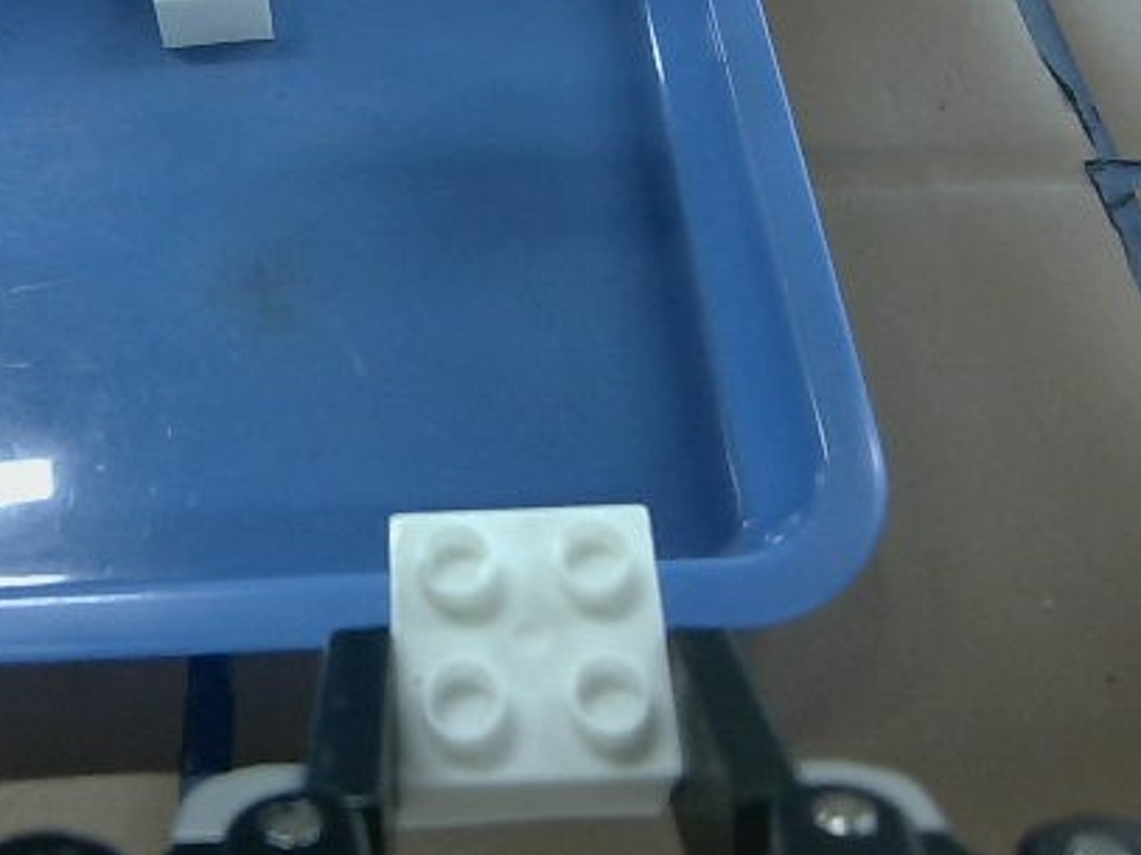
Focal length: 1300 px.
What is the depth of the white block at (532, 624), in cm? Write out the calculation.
True span ~ 3.4 cm
Edges: (527, 511), (541, 816)
Span in pixels = sqrt((541 - 527)**2 + (816 - 511)**2) = 305 px
Distance from the camera = focal length * true span / span in pixels = 1300 * 3.4 / 305 = 14.5 cm
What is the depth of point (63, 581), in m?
0.287
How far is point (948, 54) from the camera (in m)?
0.385
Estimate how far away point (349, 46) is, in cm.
38.4
